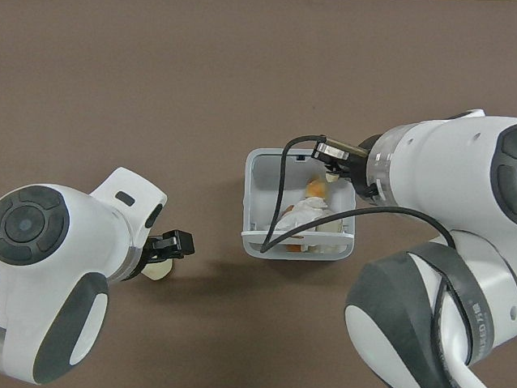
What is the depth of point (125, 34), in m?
0.92
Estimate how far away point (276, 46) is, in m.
0.92
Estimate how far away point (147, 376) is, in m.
0.84
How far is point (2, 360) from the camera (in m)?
0.49
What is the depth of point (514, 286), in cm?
41.0
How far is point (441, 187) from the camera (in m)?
0.41
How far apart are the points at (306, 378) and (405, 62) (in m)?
0.53
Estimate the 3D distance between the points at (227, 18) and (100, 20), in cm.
21.0
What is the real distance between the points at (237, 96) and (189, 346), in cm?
40.3
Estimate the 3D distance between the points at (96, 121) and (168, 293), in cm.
30.2
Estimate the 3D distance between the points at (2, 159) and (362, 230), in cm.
58.5
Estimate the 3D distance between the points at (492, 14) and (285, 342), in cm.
63.7
